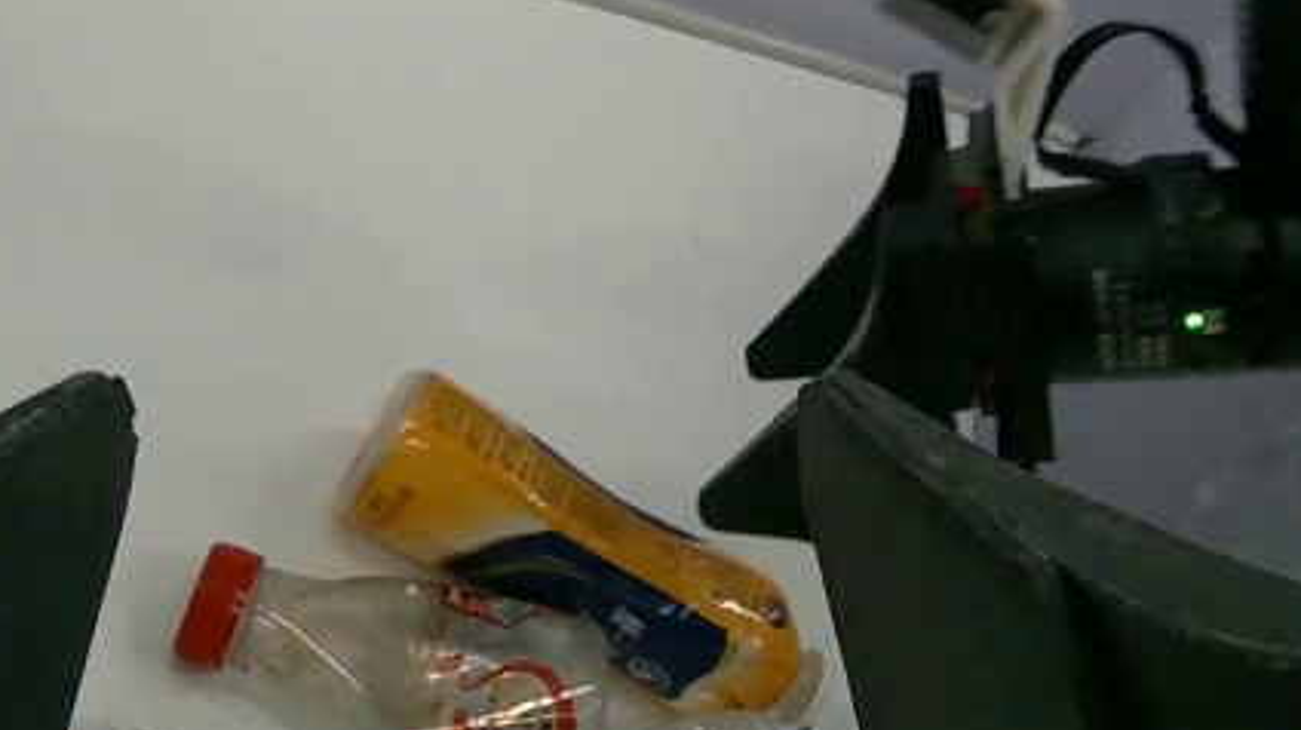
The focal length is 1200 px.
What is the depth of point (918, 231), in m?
0.294
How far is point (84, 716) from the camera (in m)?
0.377
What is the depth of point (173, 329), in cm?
48.4
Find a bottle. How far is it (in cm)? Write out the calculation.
Position in the image: (480, 679)
Edges: (192, 604), (604, 712)
Span in pixels = √((604 − 192)² + (712 − 604)²) = 426 px
Actual span ≈ 14.1 cm
Depth = focal length × actual span / span in pixels = 1200 × 14.1 / 426 = 39.7 cm
